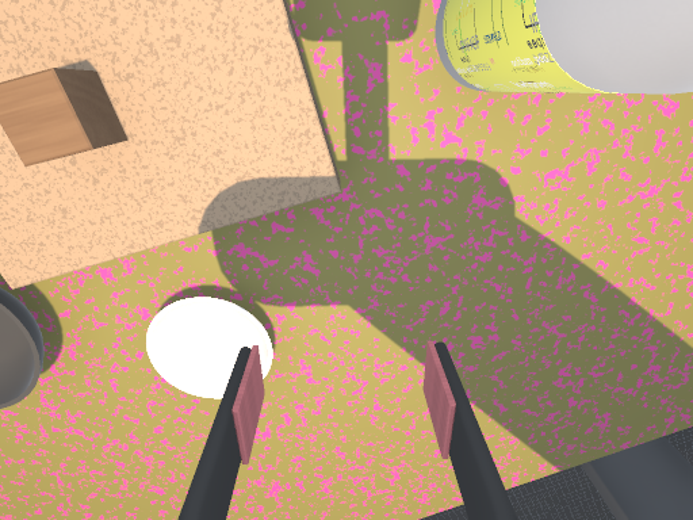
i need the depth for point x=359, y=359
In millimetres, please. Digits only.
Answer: 263
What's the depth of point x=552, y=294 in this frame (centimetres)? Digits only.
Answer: 24.6
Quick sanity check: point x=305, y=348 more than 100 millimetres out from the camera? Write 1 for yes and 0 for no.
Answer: 1
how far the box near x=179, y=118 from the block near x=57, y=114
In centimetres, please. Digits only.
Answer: 4.4
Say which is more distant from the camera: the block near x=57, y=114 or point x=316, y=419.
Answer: point x=316, y=419
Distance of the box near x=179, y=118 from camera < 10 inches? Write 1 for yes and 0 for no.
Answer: 1
